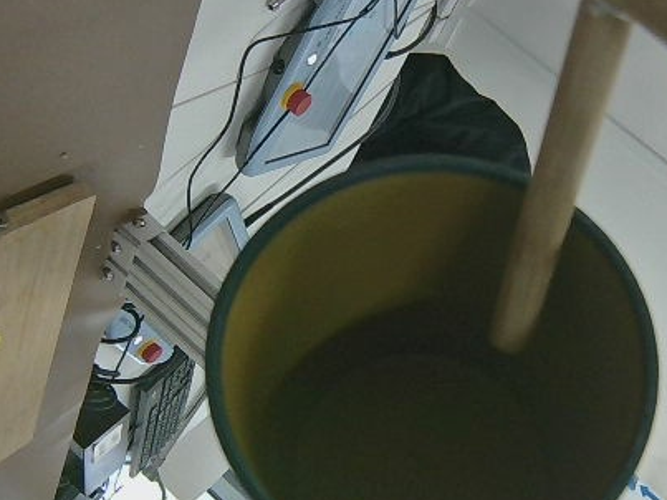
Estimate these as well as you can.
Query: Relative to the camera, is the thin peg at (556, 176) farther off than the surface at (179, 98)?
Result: Nope
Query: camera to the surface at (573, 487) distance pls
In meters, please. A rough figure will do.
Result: 0.16
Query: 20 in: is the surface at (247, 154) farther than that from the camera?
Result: Yep
